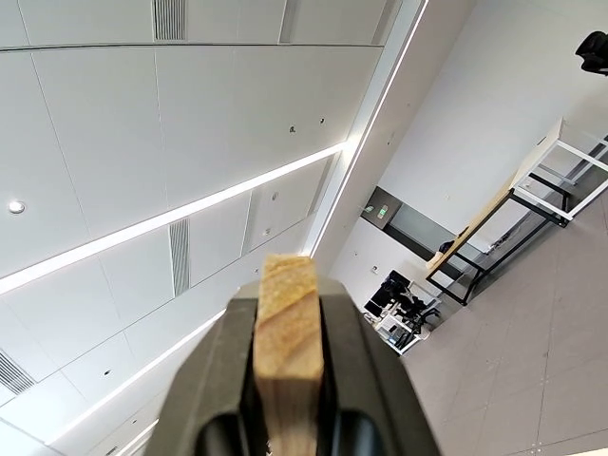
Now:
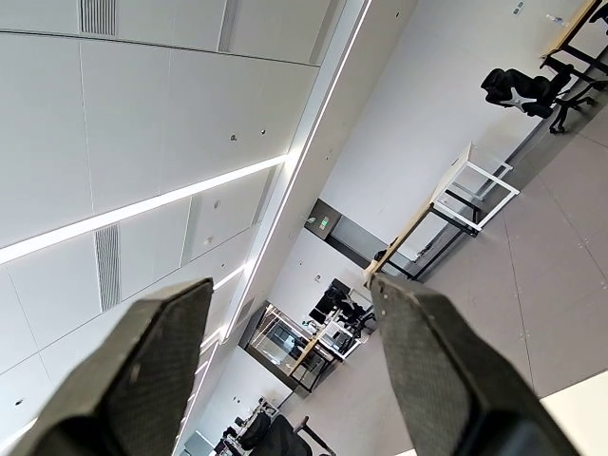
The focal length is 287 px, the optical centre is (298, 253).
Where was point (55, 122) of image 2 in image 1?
[136, 126]
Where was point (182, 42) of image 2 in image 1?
[245, 38]
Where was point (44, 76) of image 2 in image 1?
[124, 84]
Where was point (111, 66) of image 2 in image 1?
[182, 70]
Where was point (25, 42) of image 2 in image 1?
[106, 52]
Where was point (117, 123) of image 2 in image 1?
[188, 124]
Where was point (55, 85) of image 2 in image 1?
[134, 91]
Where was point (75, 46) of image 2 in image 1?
[150, 53]
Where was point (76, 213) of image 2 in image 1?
[154, 208]
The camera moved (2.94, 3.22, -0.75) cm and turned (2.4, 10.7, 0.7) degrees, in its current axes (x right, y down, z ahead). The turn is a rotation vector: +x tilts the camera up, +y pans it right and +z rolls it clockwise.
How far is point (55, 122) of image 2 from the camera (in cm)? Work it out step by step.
In image 1: (136, 126)
Lens distortion: small
Corrected for the turn = (136, 126) rotated by (-2.4, -10.7, -0.7) degrees = (58, 126)
Disparity in y = 126 - 122 = 4 px, too small to triangulate
Depth by eye: about 137.3 cm
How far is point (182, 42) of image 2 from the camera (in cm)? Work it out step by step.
In image 1: (245, 38)
Lens distortion: small
Corrected for the turn = (245, 38) rotated by (-2.4, -10.7, -0.7) degrees = (187, 46)
Disparity in x = 187 - 182 = 5 px, too small to triangulate
Depth by eye: about 166.1 cm
